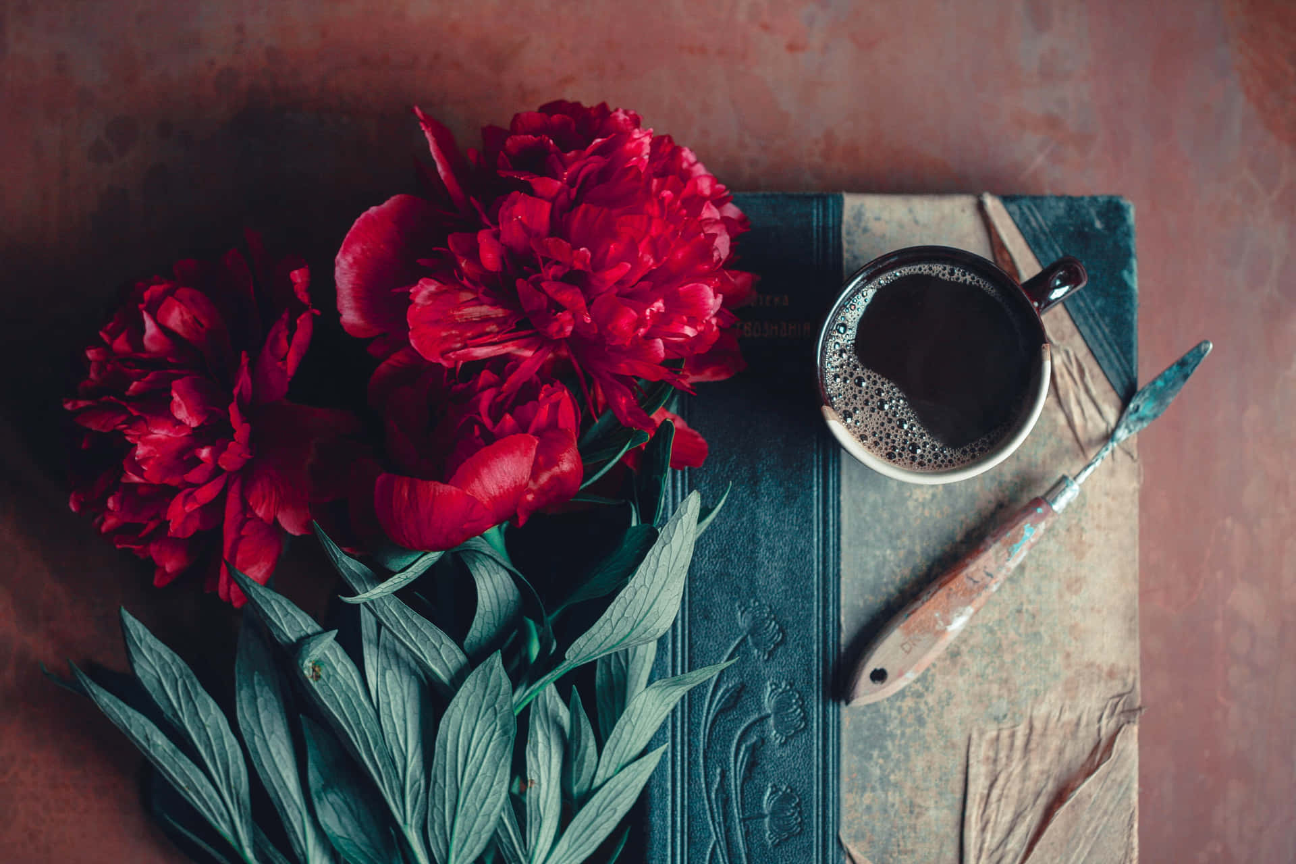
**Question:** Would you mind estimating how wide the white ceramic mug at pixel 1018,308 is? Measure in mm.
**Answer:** 84

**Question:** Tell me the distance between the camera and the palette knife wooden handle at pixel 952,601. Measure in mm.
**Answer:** 356

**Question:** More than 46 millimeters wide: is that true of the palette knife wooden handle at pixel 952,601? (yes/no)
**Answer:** no

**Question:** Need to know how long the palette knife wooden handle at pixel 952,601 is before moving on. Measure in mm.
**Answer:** 121

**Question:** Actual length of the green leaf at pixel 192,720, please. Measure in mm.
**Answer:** 94

